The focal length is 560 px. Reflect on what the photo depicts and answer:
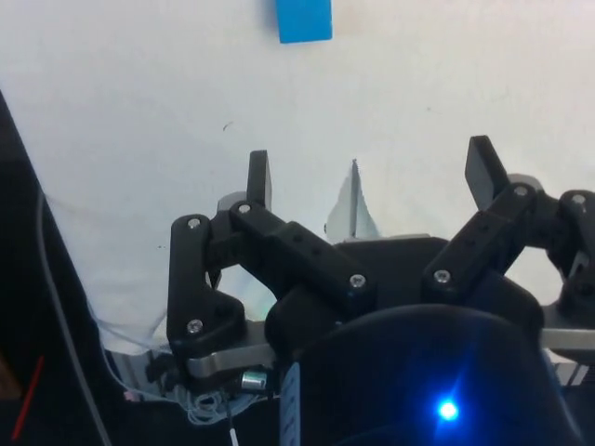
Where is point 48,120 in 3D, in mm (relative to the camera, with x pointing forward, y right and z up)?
(632, -278, 125)

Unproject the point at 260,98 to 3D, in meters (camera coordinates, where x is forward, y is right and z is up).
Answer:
(0.617, -0.042, 0.146)

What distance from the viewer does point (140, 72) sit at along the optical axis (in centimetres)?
59.4

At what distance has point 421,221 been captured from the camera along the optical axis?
73.9 centimetres

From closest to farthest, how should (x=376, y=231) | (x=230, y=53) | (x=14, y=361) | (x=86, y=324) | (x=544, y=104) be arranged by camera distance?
(x=230, y=53)
(x=544, y=104)
(x=376, y=231)
(x=86, y=324)
(x=14, y=361)

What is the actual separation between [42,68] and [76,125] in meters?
0.071

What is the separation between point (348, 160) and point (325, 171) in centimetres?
3.1

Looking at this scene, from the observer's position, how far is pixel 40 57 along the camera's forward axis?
581 mm

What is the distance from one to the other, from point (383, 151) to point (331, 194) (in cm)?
8.6

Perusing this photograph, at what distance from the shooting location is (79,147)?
0.656m

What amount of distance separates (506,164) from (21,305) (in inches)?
40.16

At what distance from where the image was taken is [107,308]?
846 mm

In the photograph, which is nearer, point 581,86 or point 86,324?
point 581,86

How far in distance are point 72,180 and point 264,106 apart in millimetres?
256

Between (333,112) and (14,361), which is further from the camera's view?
(14,361)

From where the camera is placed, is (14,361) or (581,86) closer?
(581,86)

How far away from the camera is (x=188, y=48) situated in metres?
0.578

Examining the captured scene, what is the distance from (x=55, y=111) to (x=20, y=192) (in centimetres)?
85.9

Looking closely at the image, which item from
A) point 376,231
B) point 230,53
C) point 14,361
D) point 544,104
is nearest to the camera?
point 230,53

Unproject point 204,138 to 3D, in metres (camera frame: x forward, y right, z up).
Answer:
(0.650, -0.109, 0.108)

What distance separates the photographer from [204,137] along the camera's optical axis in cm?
64.9

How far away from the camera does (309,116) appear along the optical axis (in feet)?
2.074

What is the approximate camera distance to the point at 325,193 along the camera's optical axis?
70.6 cm
